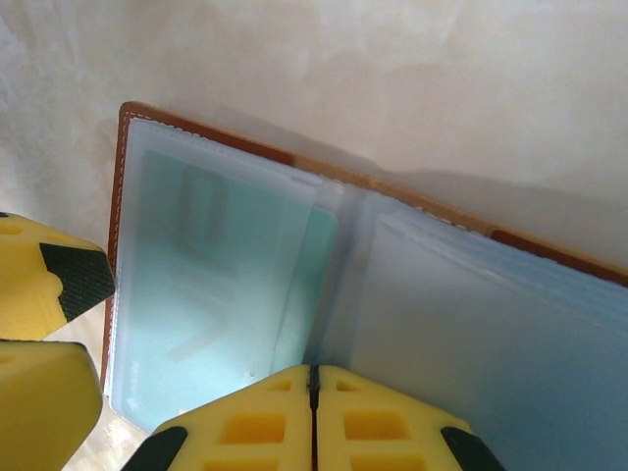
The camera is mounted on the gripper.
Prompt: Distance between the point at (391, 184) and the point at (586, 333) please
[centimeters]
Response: It's about 4.2 cm.

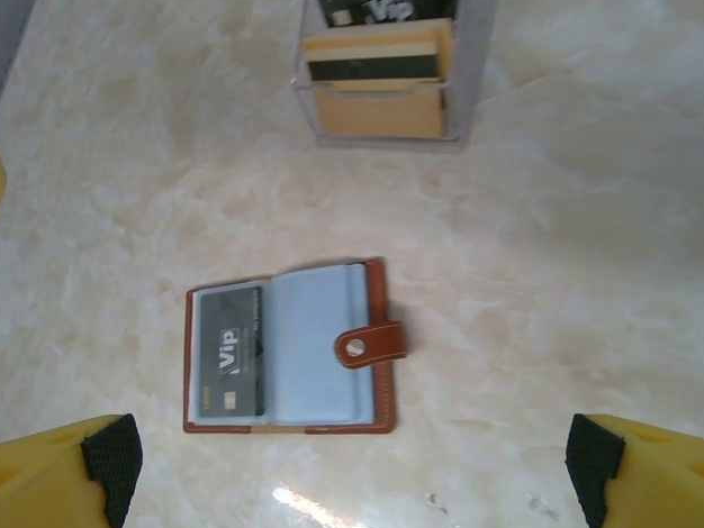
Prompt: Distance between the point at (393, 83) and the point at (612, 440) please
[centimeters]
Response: It's about 22.9 cm.

